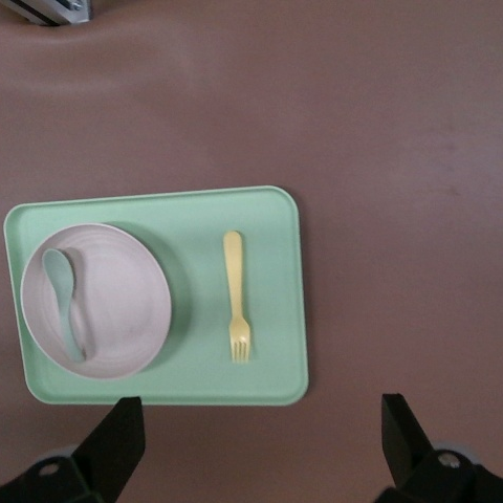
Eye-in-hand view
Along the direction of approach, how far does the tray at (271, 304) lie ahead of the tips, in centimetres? 32.0 cm
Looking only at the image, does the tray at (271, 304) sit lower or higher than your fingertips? higher
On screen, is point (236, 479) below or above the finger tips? below
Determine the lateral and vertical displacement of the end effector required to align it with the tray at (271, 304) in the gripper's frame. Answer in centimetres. left by 0.7 cm / down by 3.9 cm
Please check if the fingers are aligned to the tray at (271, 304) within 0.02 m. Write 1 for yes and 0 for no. 0
